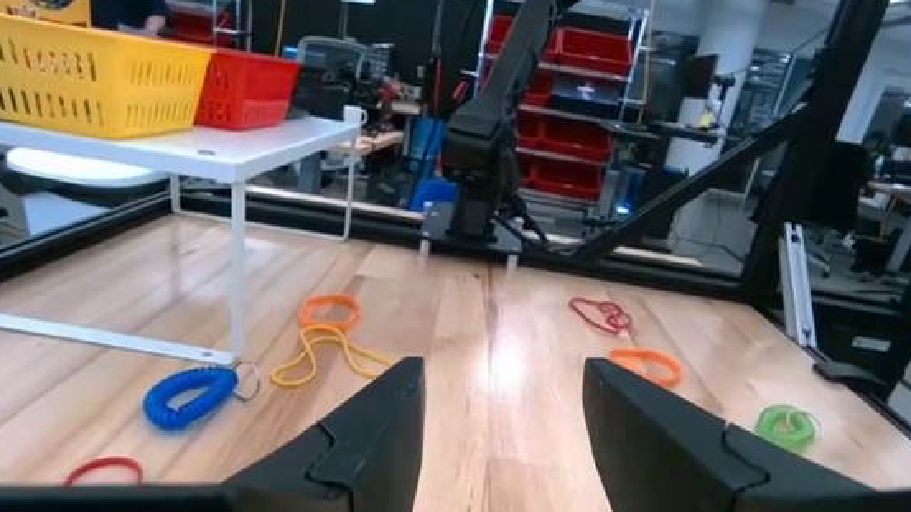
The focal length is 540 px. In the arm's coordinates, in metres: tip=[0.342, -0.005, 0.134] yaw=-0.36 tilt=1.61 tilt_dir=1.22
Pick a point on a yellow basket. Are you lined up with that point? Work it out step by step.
Yellow basket: pixel (53, 76)
Spot straight below the gripper: below the picture
Offset right in the picture: about -0.238 m
Offset up in the picture: about 0.205 m
Picture right, in the arm's axes = (cos(yaw), sin(yaw)) = (cos(-0.36), sin(-0.36)) = (0.936, -0.352)
Picture up, in the arm's axes = (-sin(yaw), cos(yaw)) = (0.352, 0.936)
Move = offset right * picture right + offset up * picture up = -0.238 * (0.936, -0.352) + 0.205 * (0.352, 0.936) = (-0.151, 0.276) m
Target = tip + move = (0.342, -0.005) + (-0.151, 0.276) = (0.191, 0.271) m
Length of the move = sqrt((-0.151)^2 + 0.276^2) = 0.315 m
Lined up (within 0.02 m)? 0.315 >= 0.02, so no
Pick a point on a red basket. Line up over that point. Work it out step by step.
Red basket: pixel (247, 88)
Spot straight below the gripper: below the picture
Offset right in the picture: about -0.182 m
Offset up in the picture: about 0.332 m
Picture right, in the arm's axes = (cos(yaw), sin(yaw)) = (cos(-0.36), sin(-0.36)) = (0.936, -0.352)
Picture up, in the arm's axes = (-sin(yaw), cos(yaw)) = (0.352, 0.936)
Move = offset right * picture right + offset up * picture up = -0.182 * (0.936, -0.352) + 0.332 * (0.352, 0.936) = (-0.053, 0.375) m
Target = tip + move = (0.342, -0.005) + (-0.053, 0.375) = (0.289, 0.370) m
Length of the move = sqrt((-0.053)^2 + 0.375^2) = 0.379 m
Already lined up (within 0.02 m)? 0.379 >= 0.02, so no
